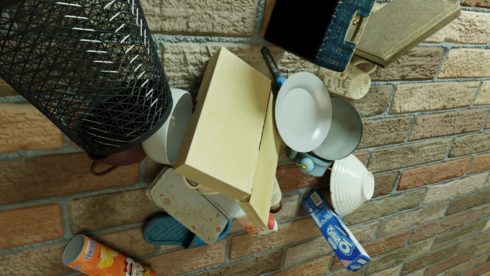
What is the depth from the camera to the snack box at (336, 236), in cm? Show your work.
Edge pixels: (308, 194), (362, 267)
Real size across the view ≈ 23.6 cm
Size in pixels = √((362 - 308)² + (267 - 194)²) = 91 px
Focal length ≈ 350 px
Distance from the camera = focal length · real size / size in pixels = 350 · 23.6 / 91 = 90.8 cm
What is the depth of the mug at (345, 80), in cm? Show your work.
Edge pixels: (318, 69), (375, 69)
Real size across the view ≈ 12.8 cm
Size in pixels = 375 - 318 = 57 px
Distance from the camera = focal length · real size / size in pixels = 350 · 12.8 / 57 = 78.6 cm
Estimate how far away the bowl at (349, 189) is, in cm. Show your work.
Edge pixels: (351, 154), (351, 213)
Real size across the view ≈ 15.7 cm
Size in pixels = 213 - 154 = 59 px
Distance from the camera = focal length · real size / size in pixels = 350 · 15.7 / 59 = 93.1 cm
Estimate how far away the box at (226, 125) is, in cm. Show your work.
Edge pixels: (222, 47), (266, 226)
Real size across the view ≈ 34.3 cm
Size in pixels = √((266 - 222)² + (226 - 47)²) = 184 px
Distance from the camera = focal length · real size / size in pixels = 350 · 34.3 / 184 = 65.2 cm
